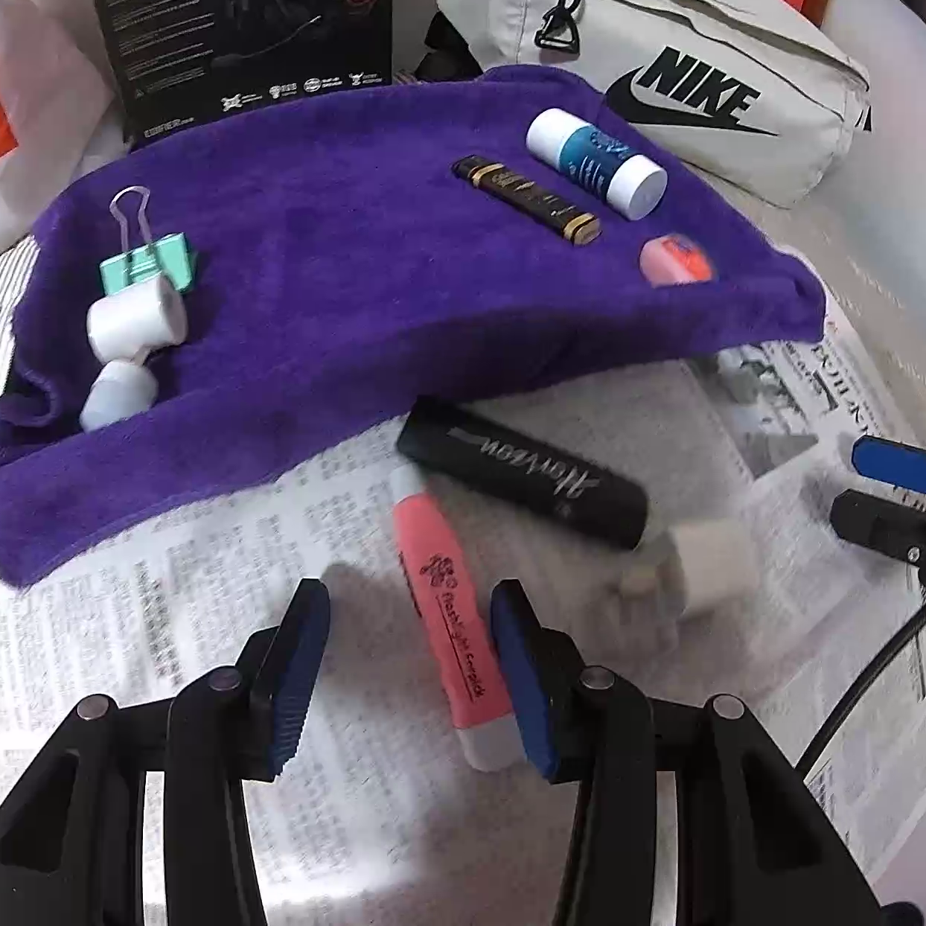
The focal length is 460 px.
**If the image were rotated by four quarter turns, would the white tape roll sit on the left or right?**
Left

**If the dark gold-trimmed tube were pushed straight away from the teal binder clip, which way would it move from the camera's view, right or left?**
Right

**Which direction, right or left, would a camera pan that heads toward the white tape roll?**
Left

